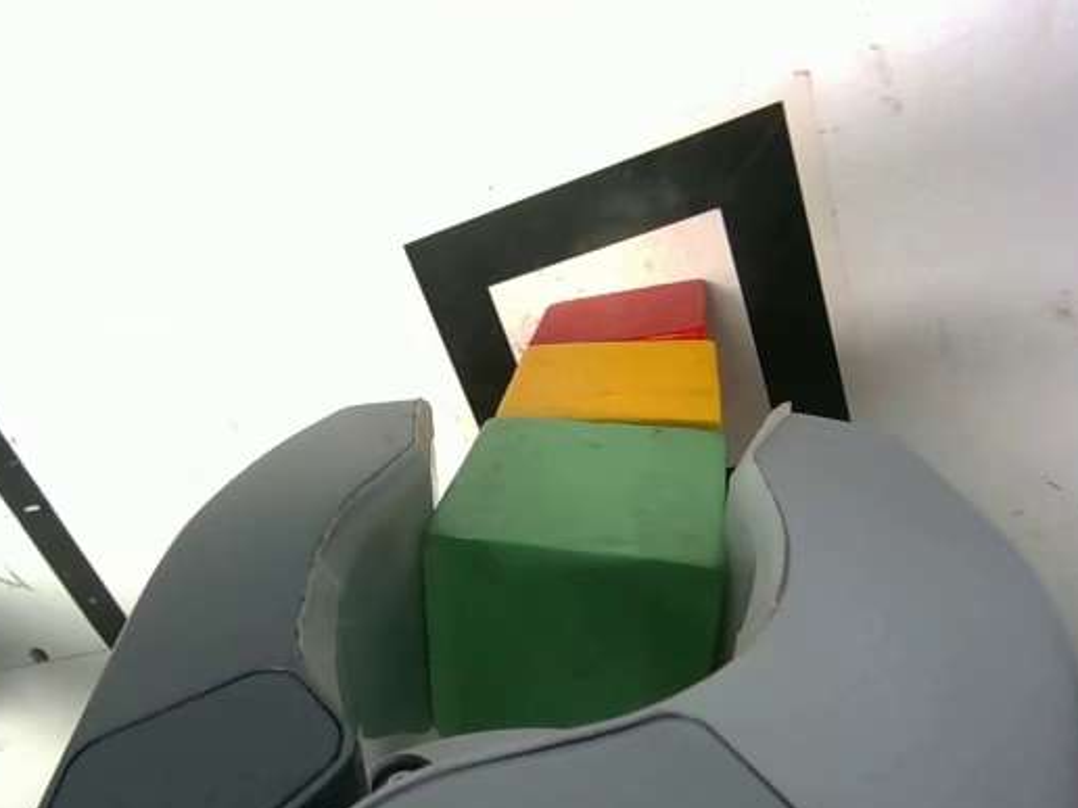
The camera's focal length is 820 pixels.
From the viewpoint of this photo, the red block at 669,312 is 18.8 cm away.
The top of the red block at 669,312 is 3.9 cm above the tabletop.
